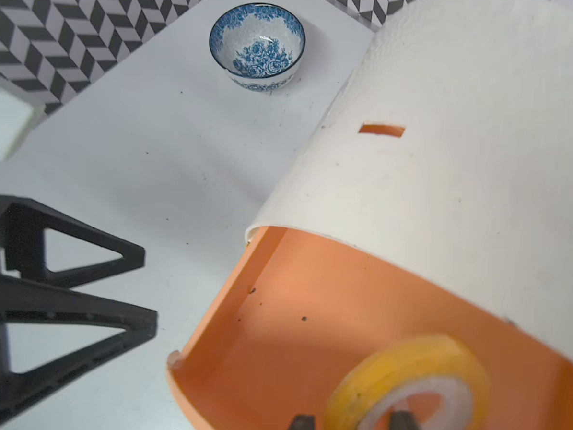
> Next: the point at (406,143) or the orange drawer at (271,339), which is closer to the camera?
The point at (406,143).
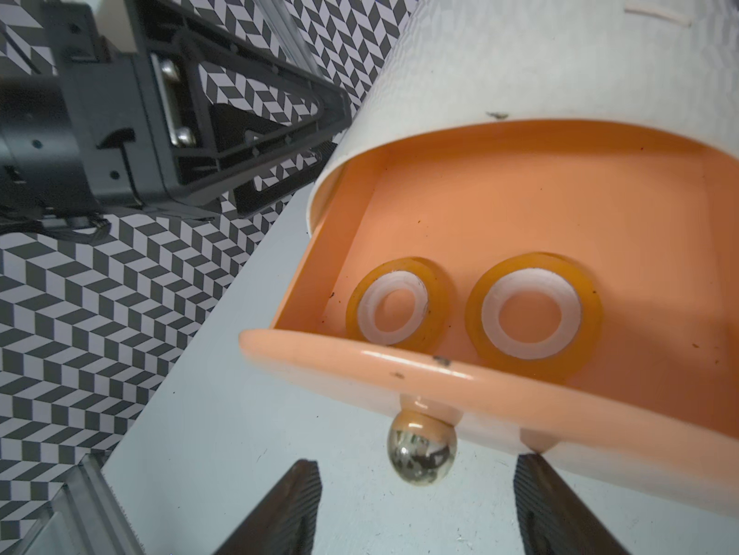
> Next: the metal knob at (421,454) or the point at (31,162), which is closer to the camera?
The metal knob at (421,454).
